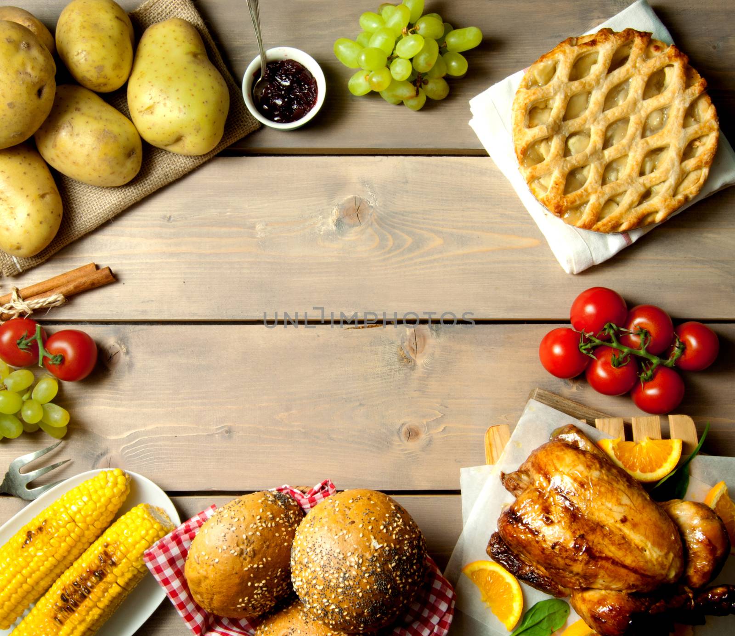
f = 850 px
Of the poppy seed bread roll at (357, 560) and the orange slice at (644, 457), is the latter farther from the camera? yes
i need the depth for the cinnamon stick at (79, 284) I'd say 29.5 inches.
Estimate the distance that separates the orange slice at (644, 457) and the cinnamon stick at (79, 284). Straight line: 19.8 inches.
Depth of the surface at (5, 301) from the viewer? It's roughly 29.3 inches from the lens.
